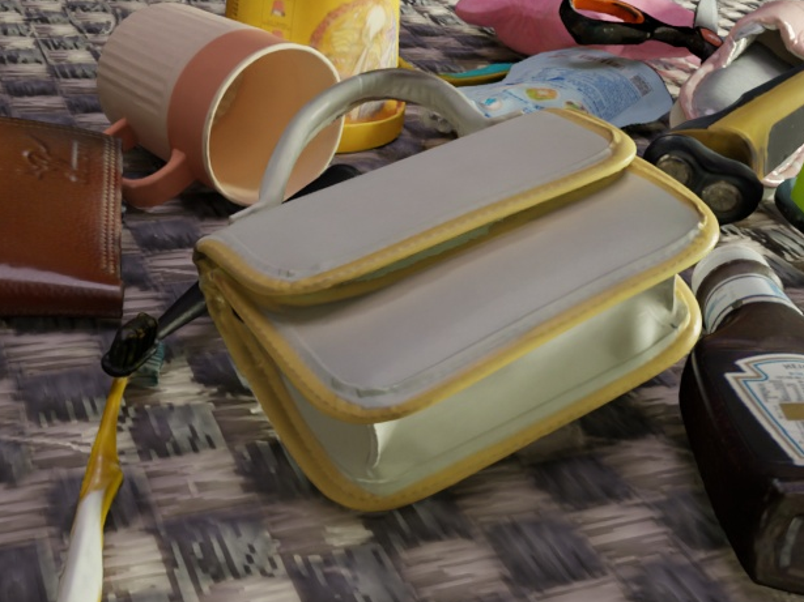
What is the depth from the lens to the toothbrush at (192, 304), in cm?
50.0
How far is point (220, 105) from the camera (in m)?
0.56
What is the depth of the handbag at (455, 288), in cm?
43.9
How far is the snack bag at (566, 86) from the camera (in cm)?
74.3
